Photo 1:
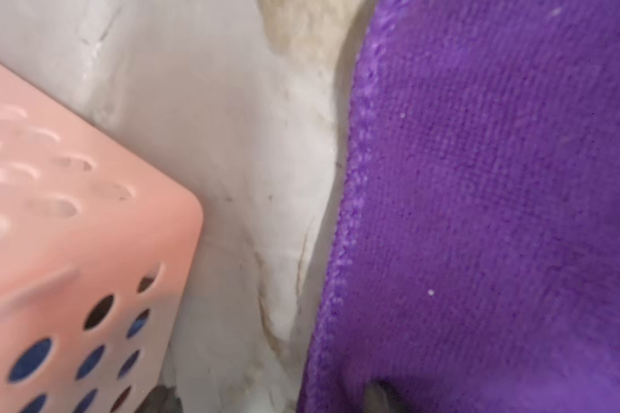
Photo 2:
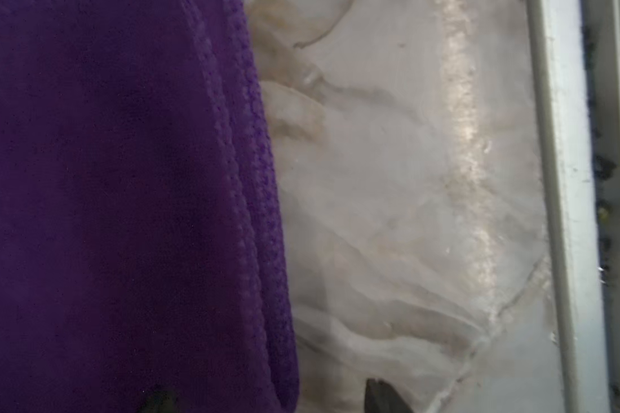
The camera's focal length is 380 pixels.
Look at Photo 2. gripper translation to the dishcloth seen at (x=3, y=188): Left by 0.08 m, then up by 0.04 m, then forward by 0.04 m.
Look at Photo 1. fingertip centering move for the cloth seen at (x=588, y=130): Right by 0.05 m, then up by 0.07 m.
